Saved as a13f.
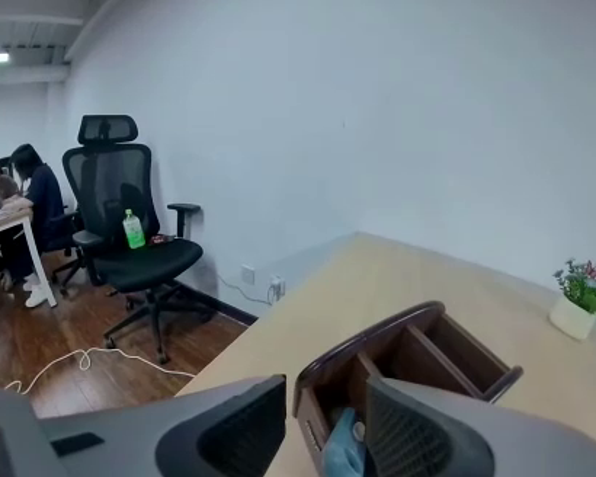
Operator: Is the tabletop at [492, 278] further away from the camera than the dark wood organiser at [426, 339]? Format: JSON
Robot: {"estimate": true}
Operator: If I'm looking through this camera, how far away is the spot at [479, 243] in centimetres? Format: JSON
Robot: {"estimate_cm": 64.1}
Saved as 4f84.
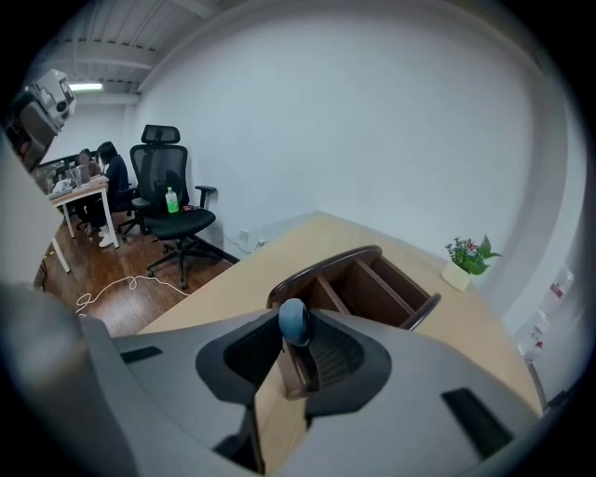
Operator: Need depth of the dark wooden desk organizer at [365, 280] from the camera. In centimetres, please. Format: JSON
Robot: {"estimate_cm": 14.0}
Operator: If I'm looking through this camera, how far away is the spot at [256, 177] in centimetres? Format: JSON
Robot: {"estimate_cm": 90.9}
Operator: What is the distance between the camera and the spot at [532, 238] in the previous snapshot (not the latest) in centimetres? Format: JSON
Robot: {"estimate_cm": 53.2}
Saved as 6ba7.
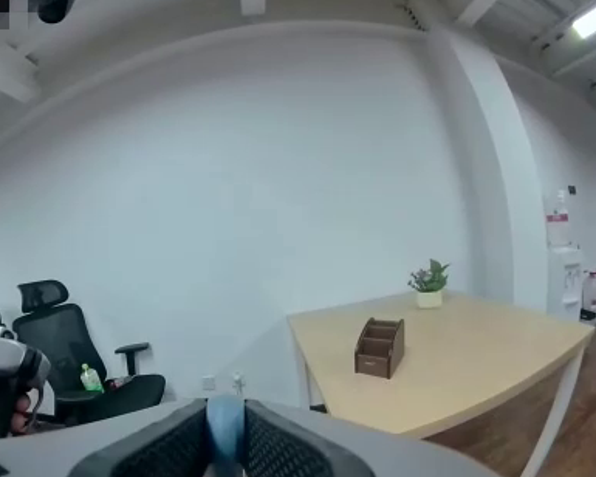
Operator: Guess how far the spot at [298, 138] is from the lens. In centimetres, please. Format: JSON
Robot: {"estimate_cm": 138.2}
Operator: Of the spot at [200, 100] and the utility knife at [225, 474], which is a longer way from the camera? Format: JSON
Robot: {"estimate": "spot at [200, 100]"}
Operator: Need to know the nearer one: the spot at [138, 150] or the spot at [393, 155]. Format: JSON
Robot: {"estimate": "spot at [138, 150]"}
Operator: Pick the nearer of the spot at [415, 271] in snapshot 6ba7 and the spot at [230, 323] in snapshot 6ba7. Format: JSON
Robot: {"estimate": "spot at [230, 323] in snapshot 6ba7"}
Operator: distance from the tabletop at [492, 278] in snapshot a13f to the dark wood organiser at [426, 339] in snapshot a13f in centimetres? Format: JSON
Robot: {"estimate_cm": 66.3}
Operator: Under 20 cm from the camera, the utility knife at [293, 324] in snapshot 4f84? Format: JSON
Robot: {"estimate": true}
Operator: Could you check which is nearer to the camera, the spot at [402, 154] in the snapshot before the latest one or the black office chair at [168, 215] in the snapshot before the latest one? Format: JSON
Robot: {"estimate": "spot at [402, 154] in the snapshot before the latest one"}
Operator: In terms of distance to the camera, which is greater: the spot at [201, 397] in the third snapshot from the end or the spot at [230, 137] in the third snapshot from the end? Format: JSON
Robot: {"estimate": "spot at [230, 137] in the third snapshot from the end"}
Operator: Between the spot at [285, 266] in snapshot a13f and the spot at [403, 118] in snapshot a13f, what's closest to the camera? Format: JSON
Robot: {"estimate": "spot at [403, 118] in snapshot a13f"}
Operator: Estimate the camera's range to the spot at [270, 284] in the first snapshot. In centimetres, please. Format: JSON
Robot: {"estimate_cm": 115.0}
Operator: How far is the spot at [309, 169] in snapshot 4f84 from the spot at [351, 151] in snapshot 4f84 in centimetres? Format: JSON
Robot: {"estimate_cm": 25.3}
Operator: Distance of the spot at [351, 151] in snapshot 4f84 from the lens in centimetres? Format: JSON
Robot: {"estimate_cm": 65.2}
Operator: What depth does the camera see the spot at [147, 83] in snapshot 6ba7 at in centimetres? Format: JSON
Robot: {"estimate_cm": 122.7}
